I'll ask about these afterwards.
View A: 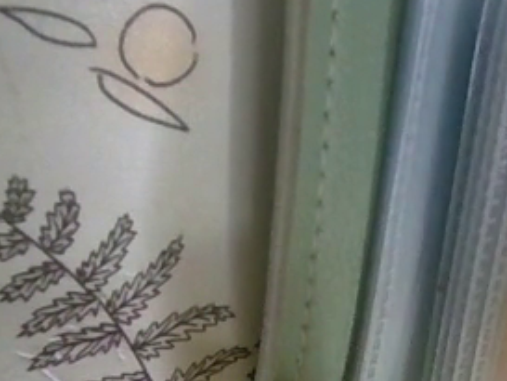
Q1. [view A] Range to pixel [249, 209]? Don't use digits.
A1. Eight centimetres.

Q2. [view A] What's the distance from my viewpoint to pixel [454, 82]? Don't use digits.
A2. Eight centimetres.

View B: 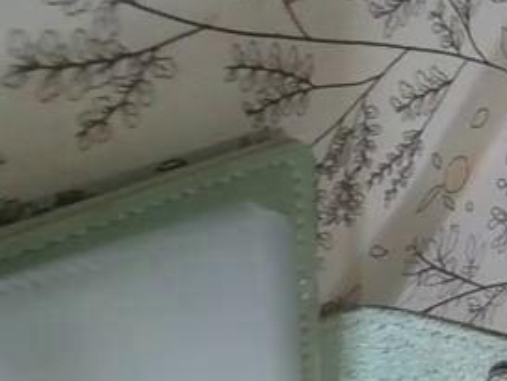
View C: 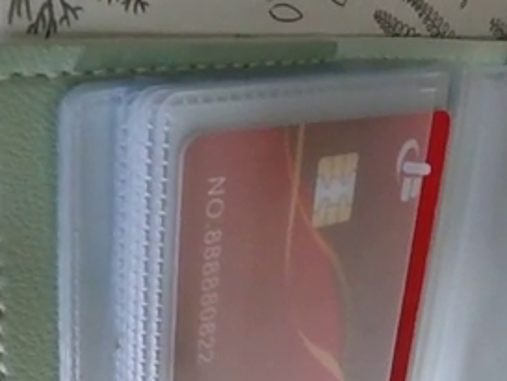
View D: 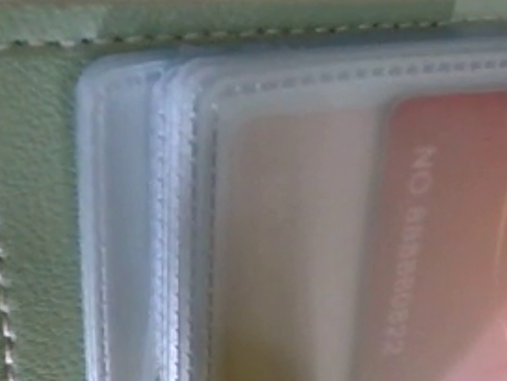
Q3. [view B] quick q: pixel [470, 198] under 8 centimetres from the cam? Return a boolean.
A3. False

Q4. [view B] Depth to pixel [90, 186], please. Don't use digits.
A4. Eleven centimetres.

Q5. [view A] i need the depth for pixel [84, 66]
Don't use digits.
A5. Six centimetres.

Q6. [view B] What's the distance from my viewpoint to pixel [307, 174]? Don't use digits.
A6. Twelve centimetres.

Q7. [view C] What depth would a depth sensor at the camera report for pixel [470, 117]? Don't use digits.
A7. Thirteen centimetres.

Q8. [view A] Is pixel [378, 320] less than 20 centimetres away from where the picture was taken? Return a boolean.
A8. True

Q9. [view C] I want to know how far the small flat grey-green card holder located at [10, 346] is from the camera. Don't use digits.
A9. Nine centimetres.

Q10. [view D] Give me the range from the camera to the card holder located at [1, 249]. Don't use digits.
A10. Seven centimetres.

